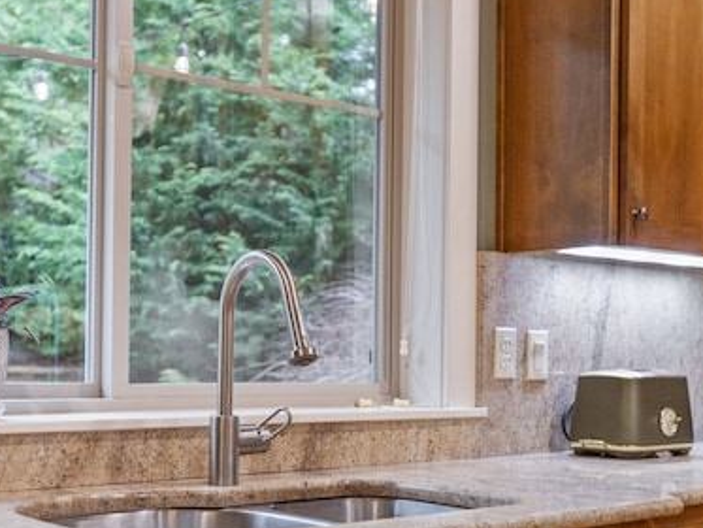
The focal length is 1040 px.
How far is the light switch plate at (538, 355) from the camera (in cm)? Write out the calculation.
Edge pixels: (537, 329), (536, 381)
True span ≈ 12.2 cm
Apparent span = √((537 - 536)² + (381 - 329)²) = 52 px
Distance = focal length × true span / apparent span = 1040 × 12.2 / 52 = 244.0 cm
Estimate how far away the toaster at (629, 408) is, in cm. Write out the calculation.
Edge pixels: (563, 418), (692, 418)
True span ≈ 29.0 cm
Apparent span = 692 - 563 = 129 px
Distance = focal length × true span / apparent span = 1040 × 29.0 / 129 = 233.8 cm
